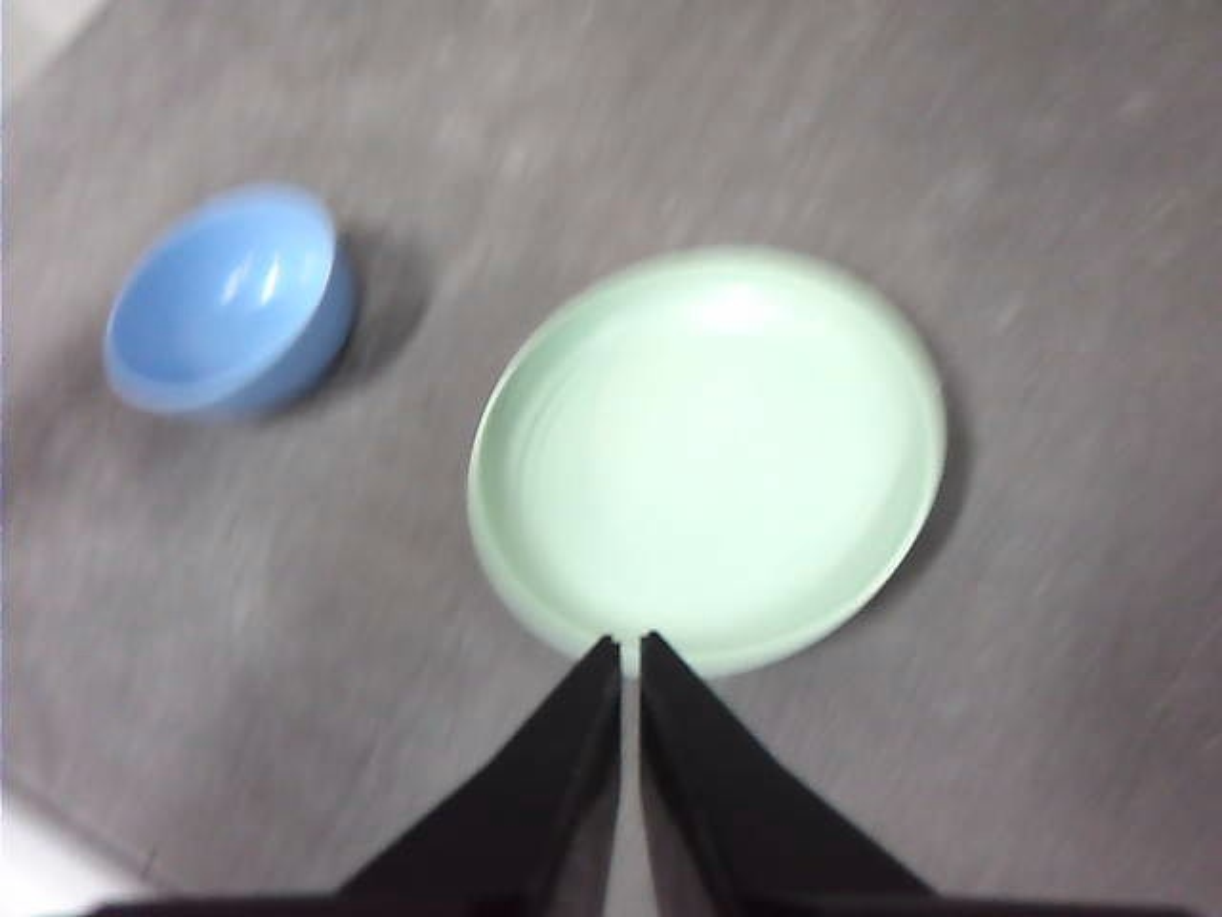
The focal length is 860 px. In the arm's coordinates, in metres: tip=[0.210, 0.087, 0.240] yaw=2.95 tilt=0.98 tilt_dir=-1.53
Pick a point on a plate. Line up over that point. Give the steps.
Plate: at (707, 457)
Spot straight below the gripper: (826, 869)
Error right in the picture ≈ -0.031 m
Error up in the picture ≈ 0.164 m
Picture right, in the arm's axes = (cos(yaw), sin(yaw)) = (cos(2.95), sin(2.95)) = (-0.982, 0.190)
Picture up, in the arm's axes = (-sin(yaw), cos(yaw)) = (-0.190, -0.982)
Move = error right · picture right + error up · picture up = -0.031 · (-0.982, 0.190) + 0.164 · (-0.190, -0.982) = (-0.001, -0.167) m
Goal = tip + move = (0.210, 0.087) + (-0.001, -0.167) = (0.209, -0.080) m
Length of the move = √((-0.001)² + (-0.167)²) = 0.167 m
Lined up before the move (within 0.02 m)? 0.167 ≥ 0.02, so no
